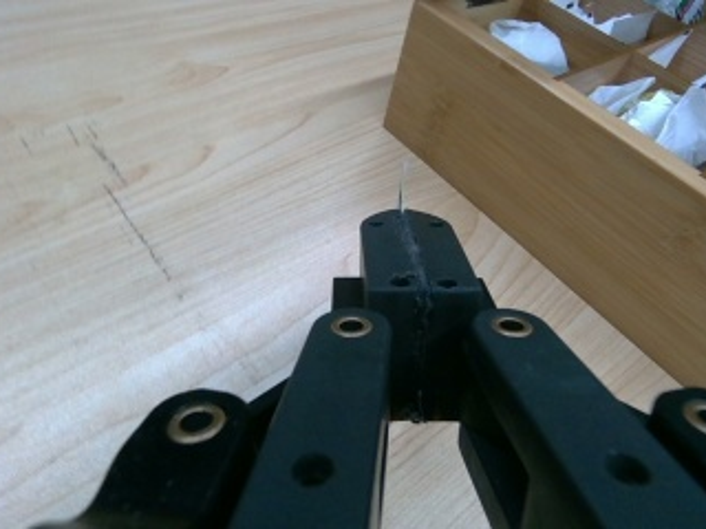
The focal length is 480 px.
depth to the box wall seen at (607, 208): 0.196 m.
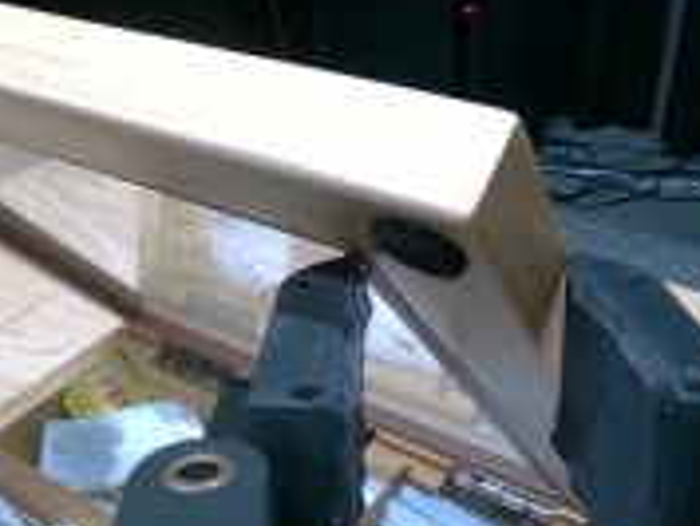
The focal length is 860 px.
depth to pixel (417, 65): 1.967 m.
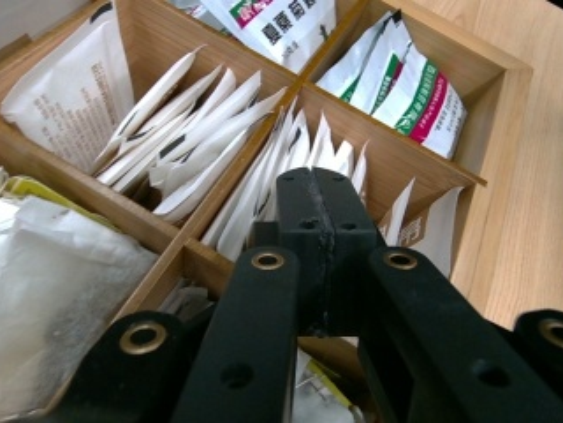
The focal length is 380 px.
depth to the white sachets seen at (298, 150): 0.118 m.
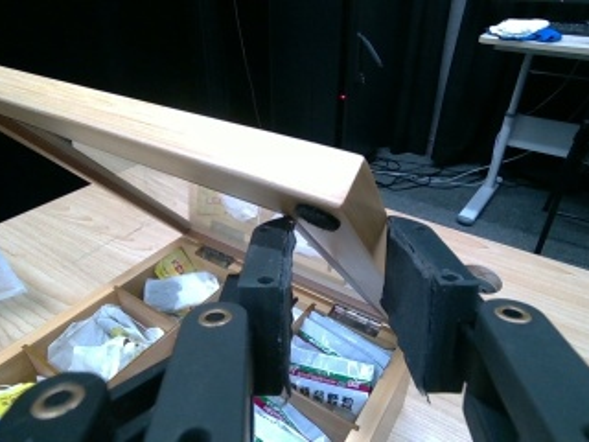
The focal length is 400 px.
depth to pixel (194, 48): 1.349 m.
